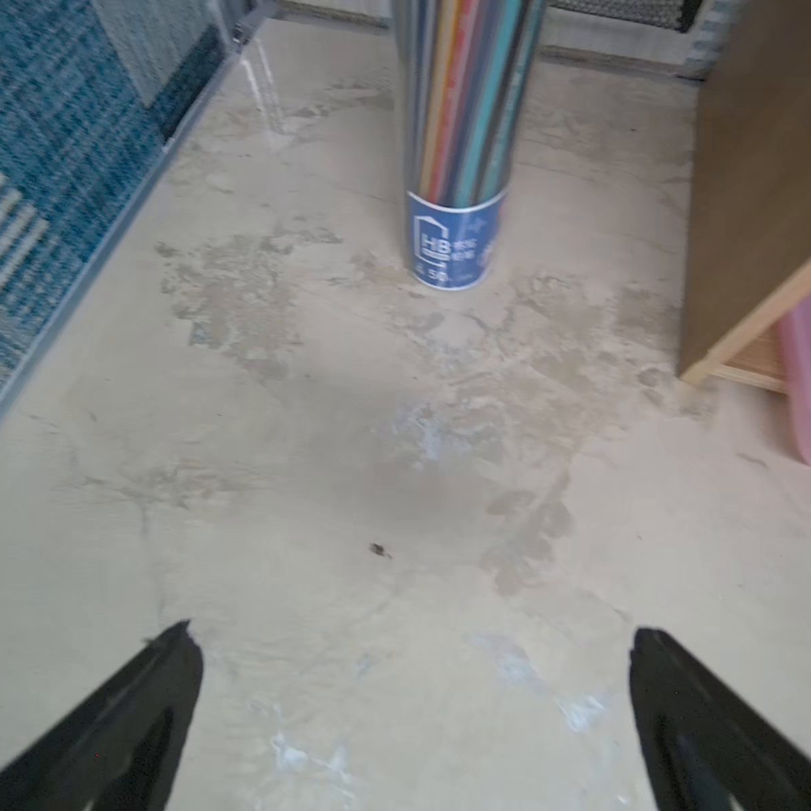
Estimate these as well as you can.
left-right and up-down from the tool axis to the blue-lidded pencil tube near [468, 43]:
Right 1.8 centimeters, up 12.3 centimeters.
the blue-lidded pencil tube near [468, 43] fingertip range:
19.6 centimeters.
